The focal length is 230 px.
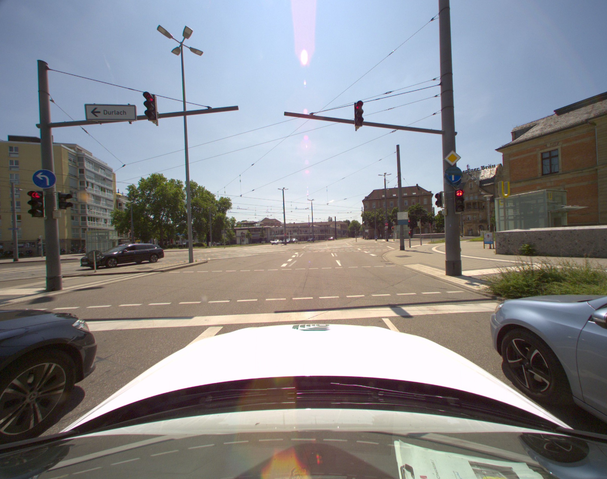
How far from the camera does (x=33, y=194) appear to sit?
151 feet

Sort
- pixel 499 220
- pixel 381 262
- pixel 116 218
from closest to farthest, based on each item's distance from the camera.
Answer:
pixel 381 262 < pixel 499 220 < pixel 116 218

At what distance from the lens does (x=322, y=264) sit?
13603 millimetres

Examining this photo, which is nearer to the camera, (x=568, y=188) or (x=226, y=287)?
(x=226, y=287)

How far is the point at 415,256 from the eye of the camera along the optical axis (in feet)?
52.6

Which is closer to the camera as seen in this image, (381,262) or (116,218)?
(381,262)

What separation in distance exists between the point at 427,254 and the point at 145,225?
68.8 m

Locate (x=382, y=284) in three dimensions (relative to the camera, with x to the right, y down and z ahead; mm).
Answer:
(2406, 1495, 7333)

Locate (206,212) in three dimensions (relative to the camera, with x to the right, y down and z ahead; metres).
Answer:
(-30.40, -7.58, 67.99)

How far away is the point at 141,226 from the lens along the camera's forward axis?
60.4 metres

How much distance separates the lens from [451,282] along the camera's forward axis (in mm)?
7375

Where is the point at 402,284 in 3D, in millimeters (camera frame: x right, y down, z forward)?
(3048, 1477, 7331)

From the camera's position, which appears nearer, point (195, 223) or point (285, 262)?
point (285, 262)

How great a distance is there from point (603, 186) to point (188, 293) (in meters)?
32.9

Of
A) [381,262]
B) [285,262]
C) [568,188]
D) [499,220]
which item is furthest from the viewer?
[568,188]

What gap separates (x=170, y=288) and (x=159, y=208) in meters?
61.6

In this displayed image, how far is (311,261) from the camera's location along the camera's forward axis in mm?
15233

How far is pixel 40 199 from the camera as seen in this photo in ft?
152

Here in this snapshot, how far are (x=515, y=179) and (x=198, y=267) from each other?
3359cm

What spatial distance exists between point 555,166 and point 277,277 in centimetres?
3648

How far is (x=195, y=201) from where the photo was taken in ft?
211

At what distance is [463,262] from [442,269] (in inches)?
95.8

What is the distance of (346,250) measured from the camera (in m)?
25.2
